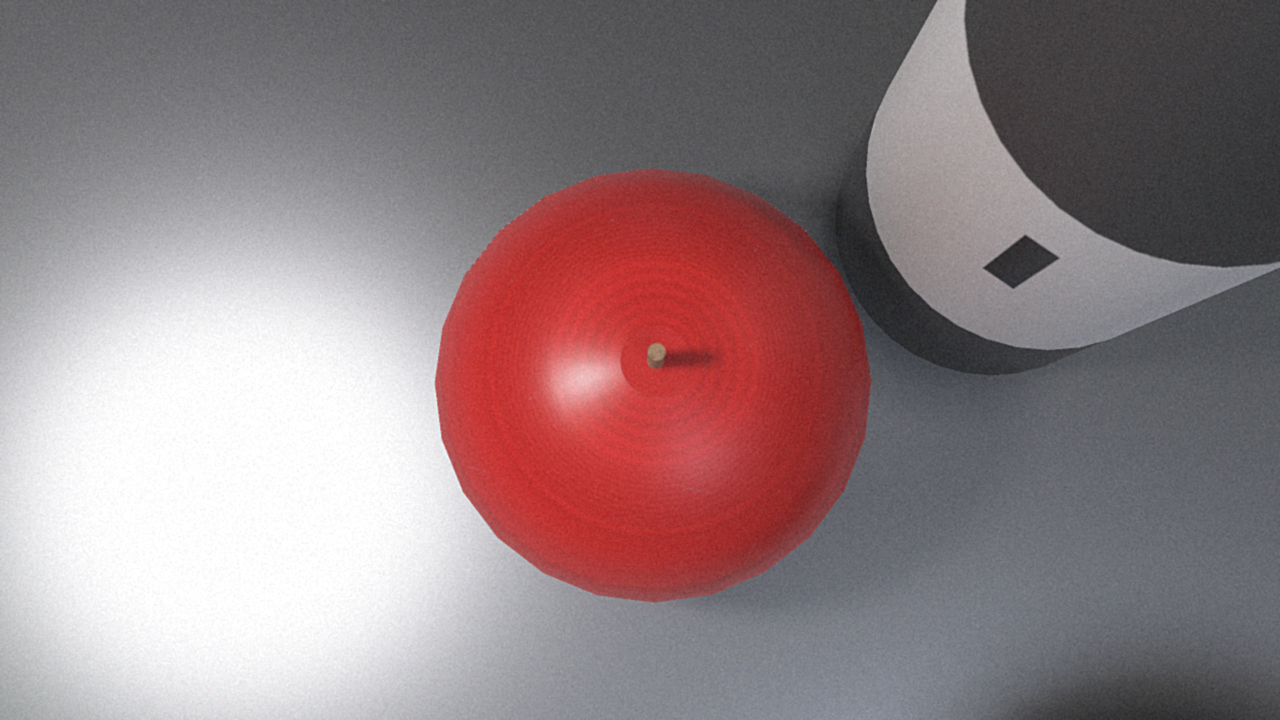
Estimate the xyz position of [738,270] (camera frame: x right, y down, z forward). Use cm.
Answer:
(1.5, -1.4, 22.7)

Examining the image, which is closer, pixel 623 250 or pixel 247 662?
pixel 623 250

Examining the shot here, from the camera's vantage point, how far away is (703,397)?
221 millimetres

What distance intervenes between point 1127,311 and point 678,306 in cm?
6.4

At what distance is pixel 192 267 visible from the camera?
29.1 centimetres

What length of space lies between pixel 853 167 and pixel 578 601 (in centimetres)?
9.7

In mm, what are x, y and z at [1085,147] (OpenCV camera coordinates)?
(47, -23, 157)

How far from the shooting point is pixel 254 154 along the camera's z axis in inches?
11.57

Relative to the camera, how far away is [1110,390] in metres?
0.289

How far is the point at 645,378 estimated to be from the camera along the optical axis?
0.221m

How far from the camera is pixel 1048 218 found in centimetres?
18.0

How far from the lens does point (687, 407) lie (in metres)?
0.221

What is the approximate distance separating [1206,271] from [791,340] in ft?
0.219

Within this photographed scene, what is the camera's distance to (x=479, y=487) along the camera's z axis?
0.778 ft

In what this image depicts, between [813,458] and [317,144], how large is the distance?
125 mm

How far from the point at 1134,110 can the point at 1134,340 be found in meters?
0.152

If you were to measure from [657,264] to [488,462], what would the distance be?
4.1 centimetres

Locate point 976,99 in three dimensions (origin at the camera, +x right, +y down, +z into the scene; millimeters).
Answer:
(40, -31, 178)

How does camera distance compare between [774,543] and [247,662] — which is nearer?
[774,543]

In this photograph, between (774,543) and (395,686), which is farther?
(395,686)

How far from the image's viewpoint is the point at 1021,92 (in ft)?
0.537
